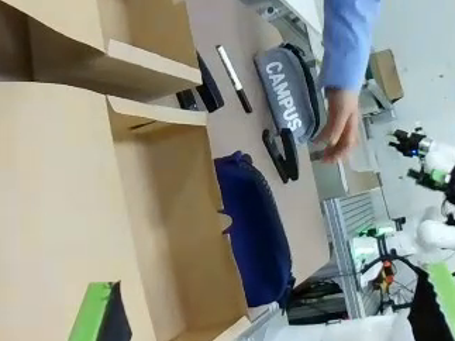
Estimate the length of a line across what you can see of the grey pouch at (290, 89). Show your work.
True size ≈ 21.2 cm
Opposite edges: (276, 46), (308, 139)
Size in pixels = sqrt((308 - 276)^2 + (139 - 46)^2) = 98 px
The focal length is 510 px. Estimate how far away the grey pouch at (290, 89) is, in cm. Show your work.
Distance from the camera = focal length * true size / size in pixels = 510 * 21.2 / 98 = 110.3 cm
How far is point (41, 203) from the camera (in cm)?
31.0
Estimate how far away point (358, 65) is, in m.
0.930
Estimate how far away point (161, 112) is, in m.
0.481
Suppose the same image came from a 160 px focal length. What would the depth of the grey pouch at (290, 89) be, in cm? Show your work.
Distance from the camera = focal length * true size / size in pixels = 160 * 21.2 / 98 = 34.6 cm
